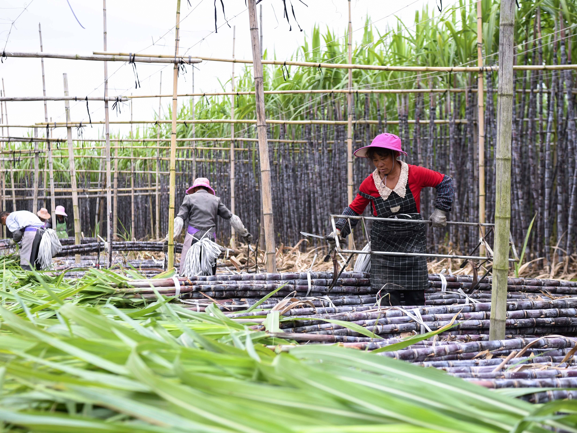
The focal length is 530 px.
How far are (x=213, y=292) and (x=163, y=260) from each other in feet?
12.3

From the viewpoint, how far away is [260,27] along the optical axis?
7.65m

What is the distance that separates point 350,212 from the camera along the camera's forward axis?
3.39 metres

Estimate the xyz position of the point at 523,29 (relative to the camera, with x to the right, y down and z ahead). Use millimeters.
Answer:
(2497, -1986, 5626)

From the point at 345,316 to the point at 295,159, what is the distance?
523cm

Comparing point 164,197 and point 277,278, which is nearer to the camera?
point 277,278

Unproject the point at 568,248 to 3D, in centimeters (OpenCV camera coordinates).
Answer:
(243, 28, 459)

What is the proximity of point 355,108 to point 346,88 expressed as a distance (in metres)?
0.55

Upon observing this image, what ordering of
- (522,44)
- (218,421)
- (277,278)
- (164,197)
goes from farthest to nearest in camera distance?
(164,197) > (522,44) > (277,278) > (218,421)

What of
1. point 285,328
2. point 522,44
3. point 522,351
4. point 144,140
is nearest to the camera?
point 522,351

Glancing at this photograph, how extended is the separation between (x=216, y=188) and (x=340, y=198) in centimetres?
294

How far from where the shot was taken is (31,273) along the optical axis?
10.6ft

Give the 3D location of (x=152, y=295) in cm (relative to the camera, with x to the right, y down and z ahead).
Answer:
(-64, 37, 246)

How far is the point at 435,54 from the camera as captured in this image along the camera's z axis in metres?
6.33

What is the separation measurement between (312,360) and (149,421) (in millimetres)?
558

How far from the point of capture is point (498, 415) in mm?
1037

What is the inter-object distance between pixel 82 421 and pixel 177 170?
30.6ft

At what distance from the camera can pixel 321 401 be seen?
1.02 meters

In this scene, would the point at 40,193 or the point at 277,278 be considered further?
the point at 40,193

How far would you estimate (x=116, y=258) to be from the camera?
25.3 ft

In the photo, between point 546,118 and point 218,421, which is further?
point 546,118

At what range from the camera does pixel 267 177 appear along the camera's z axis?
11.9 ft

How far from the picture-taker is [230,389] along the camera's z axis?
1025 millimetres
